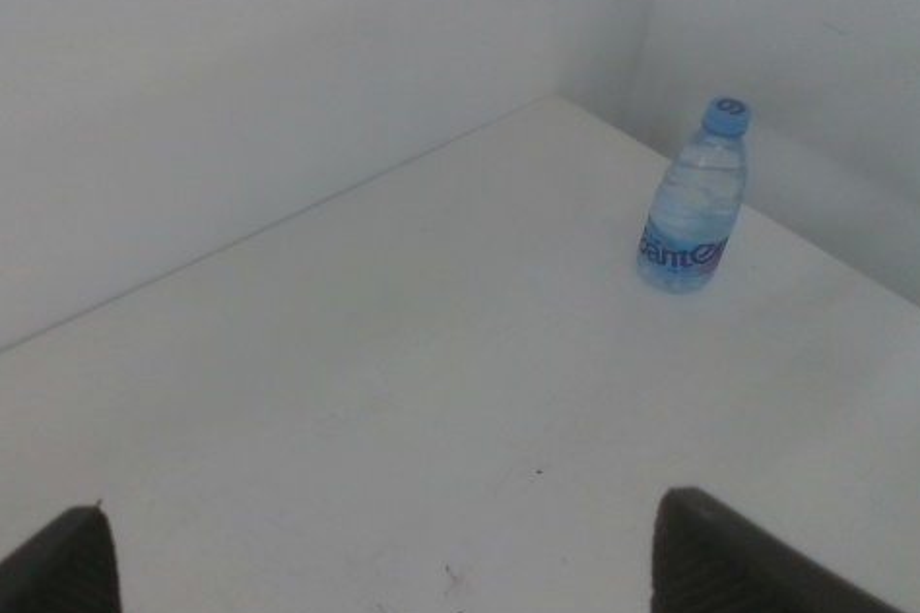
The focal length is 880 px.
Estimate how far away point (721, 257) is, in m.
0.719
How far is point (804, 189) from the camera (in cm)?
93.9
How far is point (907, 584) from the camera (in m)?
0.559
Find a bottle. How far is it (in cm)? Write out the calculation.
Position in the image: (695, 208)
Edge pixels: (663, 180), (739, 209)
Apparent size = √((739 − 663)² + (209 − 180)²) = 81 px
Actual size ≈ 6.4 cm
Distance from the camera = focal length × actual size / apparent size = 880 × 6.4 / 81 = 69.5 cm
